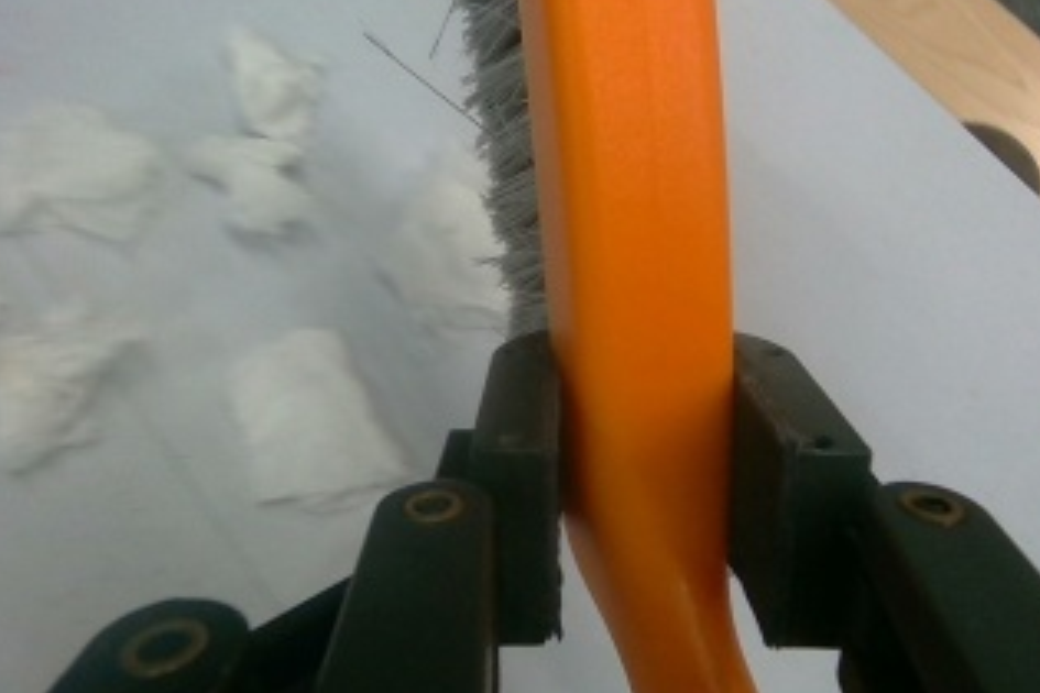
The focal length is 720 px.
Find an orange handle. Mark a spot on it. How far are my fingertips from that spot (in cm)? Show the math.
Where the fingertips would meet: pixel (630, 394), depth ≈ 11.2 cm
Orange handle: pixel (615, 11), depth ≈ 8.1 cm
Ahead = object depth − fingertip depth = 8.1 − 11.2 = -3.1 cm
Right of the fingertips ≈ -0.4 cm
Down from the fingertips ≈ -4.5 cm
Total distance = √(ahead² + right² + down²) = √((-3.1)² + (-0.4)² + (-4.5)²) = 5.5 cm
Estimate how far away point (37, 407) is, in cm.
19.4
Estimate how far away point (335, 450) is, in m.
0.204
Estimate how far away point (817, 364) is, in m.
0.239
